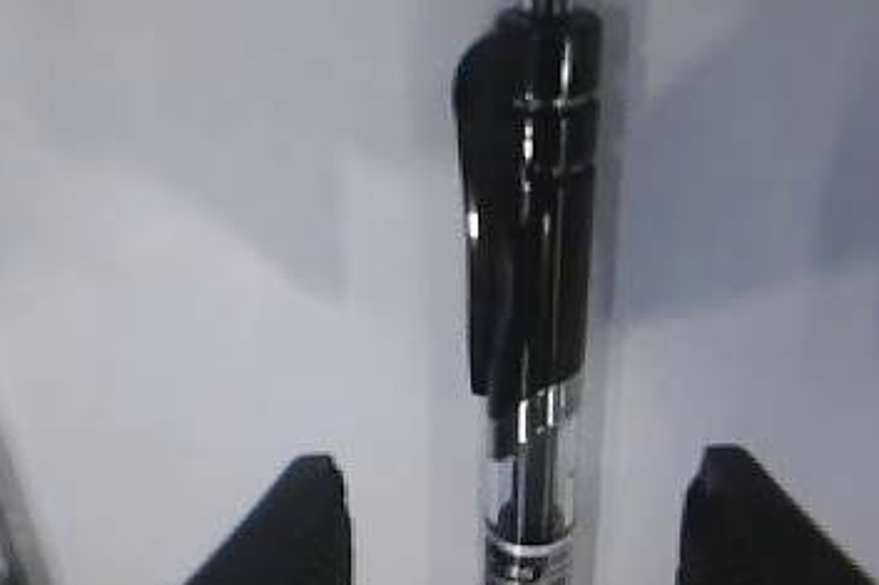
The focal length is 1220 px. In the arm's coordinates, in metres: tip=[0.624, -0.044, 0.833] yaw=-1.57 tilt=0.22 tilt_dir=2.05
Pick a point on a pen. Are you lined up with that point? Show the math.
Pen: pixel (526, 105)
Where the gripper would land: (541, 353)
Gap right in the image ≈ -0.003 m
Gap up in the image ≈ 0.029 m
Image right, in the arm's axes = (cos(yaw), sin(yaw)) = (cos(-1.57), sin(-1.57)) = (0.001, -1.000)
Image up, in the arm's axes = (-sin(yaw), cos(yaw)) = (1.000, 0.001)
Move = gap right × image right + gap up × image up = -0.003 × (0.001, -1.000) + 0.029 × (1.000, 0.001) = (0.029, 0.003) m
New position = tip + move = (0.624, -0.044) + (0.029, 0.003) = (0.653, -0.041) m
Length of the move = √(0.029² + 0.003²) = 0.029 m
Lined up (within 0.02 m)? 0.029 ≥ 0.02, so no
